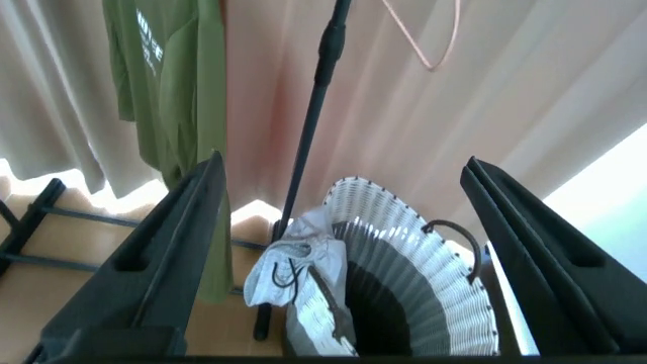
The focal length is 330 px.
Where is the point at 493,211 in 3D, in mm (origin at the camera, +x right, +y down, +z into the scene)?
(61, 10, 116)

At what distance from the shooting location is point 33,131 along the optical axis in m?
0.840

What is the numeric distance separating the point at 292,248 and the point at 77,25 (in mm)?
607

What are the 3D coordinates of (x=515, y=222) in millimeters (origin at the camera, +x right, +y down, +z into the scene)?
(61, 12, 103)

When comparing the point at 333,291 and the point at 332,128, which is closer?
the point at 333,291

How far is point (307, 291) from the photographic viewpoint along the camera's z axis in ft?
1.901

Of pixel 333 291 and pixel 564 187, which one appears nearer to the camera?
pixel 333 291

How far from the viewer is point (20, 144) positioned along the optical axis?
2.908 ft

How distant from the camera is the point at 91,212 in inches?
38.05

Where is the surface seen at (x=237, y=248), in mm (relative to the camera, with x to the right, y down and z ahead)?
(-260, 195, 1005)

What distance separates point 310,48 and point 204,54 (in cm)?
35.7

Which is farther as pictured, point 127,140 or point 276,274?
point 127,140

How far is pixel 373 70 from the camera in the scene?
76.7 centimetres

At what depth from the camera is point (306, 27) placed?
0.644 metres

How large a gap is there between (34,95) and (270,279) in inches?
27.19

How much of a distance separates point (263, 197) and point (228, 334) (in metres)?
0.437

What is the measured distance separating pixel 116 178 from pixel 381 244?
2.763ft

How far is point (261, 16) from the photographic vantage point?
0.620 m

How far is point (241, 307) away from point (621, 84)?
1058 mm

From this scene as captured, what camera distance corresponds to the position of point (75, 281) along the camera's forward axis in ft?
2.830

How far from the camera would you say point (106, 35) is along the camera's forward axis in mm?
652
